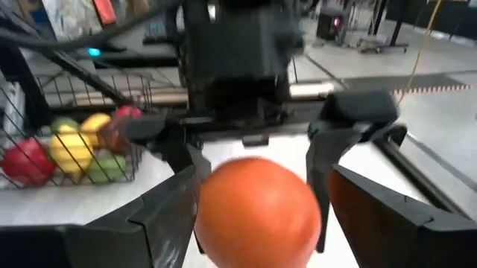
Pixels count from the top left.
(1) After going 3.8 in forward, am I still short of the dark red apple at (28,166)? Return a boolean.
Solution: true
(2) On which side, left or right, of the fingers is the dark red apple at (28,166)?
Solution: Pretty sure it's left.
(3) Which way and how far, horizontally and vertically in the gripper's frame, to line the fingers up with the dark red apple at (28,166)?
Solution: It's 13.1 in to the left and 4.4 in down in the gripper's frame.
